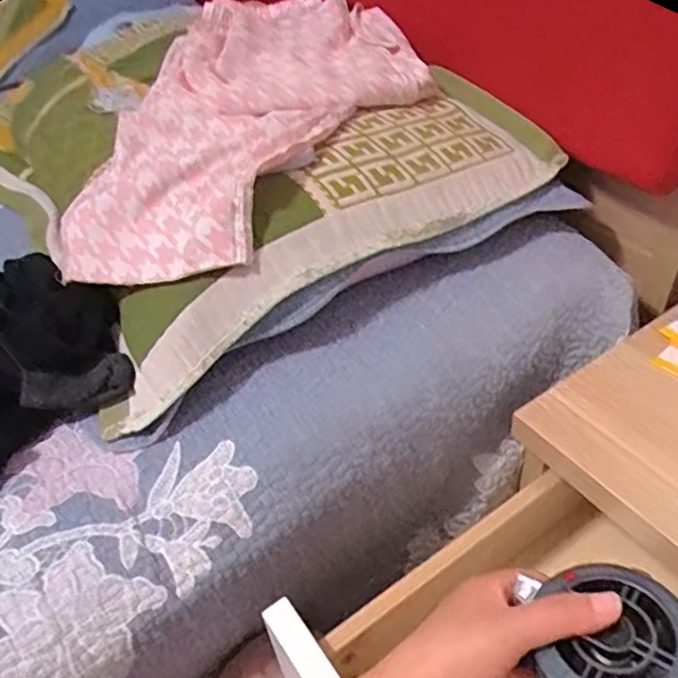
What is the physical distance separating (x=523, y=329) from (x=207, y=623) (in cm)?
31.6

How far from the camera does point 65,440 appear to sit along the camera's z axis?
1.546 ft

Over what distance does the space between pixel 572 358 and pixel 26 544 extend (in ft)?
1.417

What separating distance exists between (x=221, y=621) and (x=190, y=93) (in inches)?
18.29

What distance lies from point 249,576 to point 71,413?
0.588 feet

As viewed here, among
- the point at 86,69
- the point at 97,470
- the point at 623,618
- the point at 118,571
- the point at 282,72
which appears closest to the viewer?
the point at 623,618

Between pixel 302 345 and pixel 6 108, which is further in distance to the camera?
pixel 6 108

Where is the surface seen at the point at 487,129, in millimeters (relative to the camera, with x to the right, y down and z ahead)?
(134, -190, 580)

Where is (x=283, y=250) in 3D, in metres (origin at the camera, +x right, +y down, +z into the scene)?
(-0.042, -0.067, 0.484)

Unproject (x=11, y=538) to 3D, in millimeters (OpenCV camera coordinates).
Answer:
(-211, 128, 415)

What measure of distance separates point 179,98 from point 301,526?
41.1cm

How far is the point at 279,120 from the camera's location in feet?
1.770

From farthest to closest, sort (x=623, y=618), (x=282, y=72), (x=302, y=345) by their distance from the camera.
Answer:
(x=282, y=72) → (x=302, y=345) → (x=623, y=618)

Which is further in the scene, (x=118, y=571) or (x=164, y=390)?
(x=164, y=390)

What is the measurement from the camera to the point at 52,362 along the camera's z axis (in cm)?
49.4

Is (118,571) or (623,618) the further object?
(118,571)

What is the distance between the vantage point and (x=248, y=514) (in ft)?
1.420

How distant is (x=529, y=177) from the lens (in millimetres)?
556

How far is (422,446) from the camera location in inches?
19.08

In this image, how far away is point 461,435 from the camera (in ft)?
1.646

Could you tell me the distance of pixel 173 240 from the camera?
48.8 centimetres

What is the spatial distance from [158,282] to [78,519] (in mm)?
171

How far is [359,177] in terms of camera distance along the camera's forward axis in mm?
519
